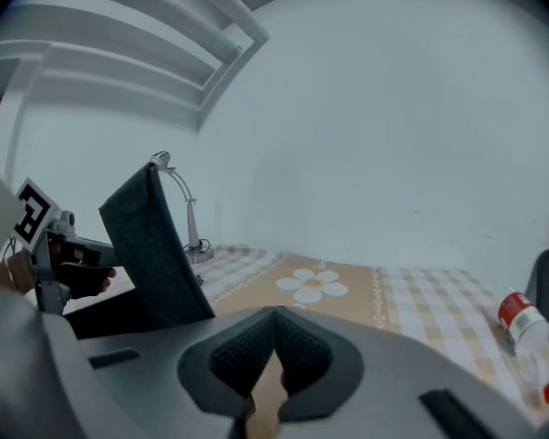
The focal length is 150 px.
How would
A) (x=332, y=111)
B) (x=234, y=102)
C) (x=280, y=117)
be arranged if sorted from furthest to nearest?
(x=234, y=102) > (x=280, y=117) > (x=332, y=111)

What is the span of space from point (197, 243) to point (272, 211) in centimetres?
34.7

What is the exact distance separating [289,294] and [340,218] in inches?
11.95

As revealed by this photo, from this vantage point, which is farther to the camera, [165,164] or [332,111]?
[332,111]

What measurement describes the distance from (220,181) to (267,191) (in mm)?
298

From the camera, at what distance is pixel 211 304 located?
0.280 m

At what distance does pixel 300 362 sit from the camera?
68 millimetres

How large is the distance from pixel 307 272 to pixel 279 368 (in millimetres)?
312

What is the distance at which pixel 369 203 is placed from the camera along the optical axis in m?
0.435

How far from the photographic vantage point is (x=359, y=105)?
41.8 centimetres

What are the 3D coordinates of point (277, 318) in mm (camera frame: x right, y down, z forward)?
(2, 68, 92)

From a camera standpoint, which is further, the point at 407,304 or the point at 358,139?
the point at 358,139

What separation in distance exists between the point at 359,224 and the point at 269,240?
1.137ft

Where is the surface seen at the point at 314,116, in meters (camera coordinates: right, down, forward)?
(0.145, -0.380, 0.497)

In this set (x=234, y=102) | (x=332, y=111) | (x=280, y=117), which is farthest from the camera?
(x=234, y=102)

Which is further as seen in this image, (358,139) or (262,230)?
(262,230)

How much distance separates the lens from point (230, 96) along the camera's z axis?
0.694 meters

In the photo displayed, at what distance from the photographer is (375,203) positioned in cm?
42.6

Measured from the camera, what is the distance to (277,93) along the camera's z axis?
56.2 cm

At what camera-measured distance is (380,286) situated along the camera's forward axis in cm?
31.1

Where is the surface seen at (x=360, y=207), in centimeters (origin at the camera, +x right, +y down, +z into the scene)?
(27.2, -4.2, 45.1)

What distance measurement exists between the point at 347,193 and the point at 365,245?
180 millimetres

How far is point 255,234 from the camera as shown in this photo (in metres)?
0.664
